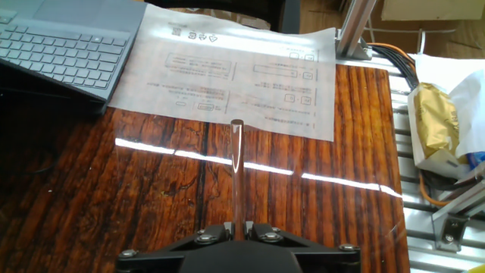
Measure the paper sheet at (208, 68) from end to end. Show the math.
Actual span: about 34.3 cm
Endpoints: (129, 58), (334, 85)
Span in pixels = sqrt((334 - 129)^2 + (85 - 58)^2) = 207 px
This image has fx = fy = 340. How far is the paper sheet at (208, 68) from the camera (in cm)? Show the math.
Depth = focal length * actual span / span in pixels = 340 * 34.3 / 207 = 56.3 cm
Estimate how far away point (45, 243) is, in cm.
41.3
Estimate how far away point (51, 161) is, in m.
0.470
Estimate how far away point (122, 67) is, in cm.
55.1
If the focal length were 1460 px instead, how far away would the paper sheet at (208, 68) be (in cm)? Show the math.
Depth = focal length * actual span / span in pixels = 1460 * 34.3 / 207 = 241.9 cm
